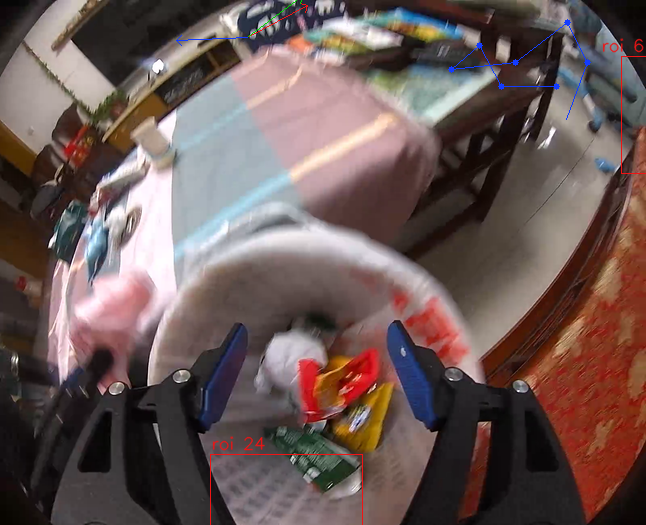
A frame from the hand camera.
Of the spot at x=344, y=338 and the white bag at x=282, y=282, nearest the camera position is the white bag at x=282, y=282.
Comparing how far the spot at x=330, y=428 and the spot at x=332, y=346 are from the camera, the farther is the spot at x=332, y=346.
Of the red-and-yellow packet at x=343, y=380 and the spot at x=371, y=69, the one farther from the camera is the spot at x=371, y=69.
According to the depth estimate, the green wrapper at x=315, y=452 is 20.5 centimetres from the camera.
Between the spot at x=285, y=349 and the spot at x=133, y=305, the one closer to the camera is the spot at x=133, y=305.
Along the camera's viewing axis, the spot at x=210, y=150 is 30.2 centimetres out.
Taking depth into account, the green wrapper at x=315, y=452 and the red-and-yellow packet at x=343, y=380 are 9.8 centimetres apart.
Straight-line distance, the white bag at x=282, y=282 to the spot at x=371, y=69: 32.5 centimetres.
